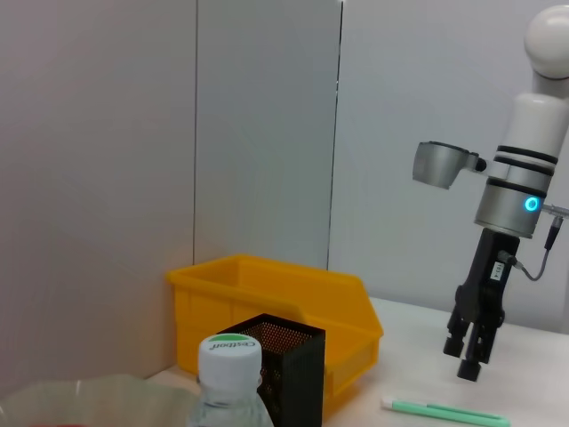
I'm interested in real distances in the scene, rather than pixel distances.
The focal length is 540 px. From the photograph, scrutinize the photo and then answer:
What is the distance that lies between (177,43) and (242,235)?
277 millimetres

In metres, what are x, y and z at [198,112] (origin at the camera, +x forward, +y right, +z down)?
(0.648, -0.095, -0.124)

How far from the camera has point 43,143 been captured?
47.4 centimetres

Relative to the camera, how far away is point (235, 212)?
2.423 ft

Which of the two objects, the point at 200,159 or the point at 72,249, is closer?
the point at 72,249

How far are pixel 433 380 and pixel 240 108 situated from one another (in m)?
0.42

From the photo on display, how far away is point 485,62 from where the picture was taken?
2.863 feet

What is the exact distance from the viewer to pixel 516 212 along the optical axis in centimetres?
52.4

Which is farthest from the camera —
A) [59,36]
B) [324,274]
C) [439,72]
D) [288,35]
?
[439,72]

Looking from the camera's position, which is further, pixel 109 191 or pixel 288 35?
pixel 288 35

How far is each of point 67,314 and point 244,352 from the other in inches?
12.43

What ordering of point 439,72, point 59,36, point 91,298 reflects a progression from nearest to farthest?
point 59,36 → point 91,298 → point 439,72

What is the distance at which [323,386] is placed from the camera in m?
0.50

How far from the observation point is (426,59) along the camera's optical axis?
910 mm

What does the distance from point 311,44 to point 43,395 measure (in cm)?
64.2

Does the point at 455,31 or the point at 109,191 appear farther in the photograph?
the point at 455,31

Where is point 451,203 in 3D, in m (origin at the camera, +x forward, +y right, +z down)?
(0.921, 0.292, -0.022)

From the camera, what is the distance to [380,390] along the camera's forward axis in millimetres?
621

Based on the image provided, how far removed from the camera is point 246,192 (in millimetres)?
757

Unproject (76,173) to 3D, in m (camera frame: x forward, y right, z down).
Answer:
(0.508, -0.188, -0.040)

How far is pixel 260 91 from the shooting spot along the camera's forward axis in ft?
2.49

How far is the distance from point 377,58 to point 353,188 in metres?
0.23

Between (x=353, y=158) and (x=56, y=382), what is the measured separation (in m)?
0.65
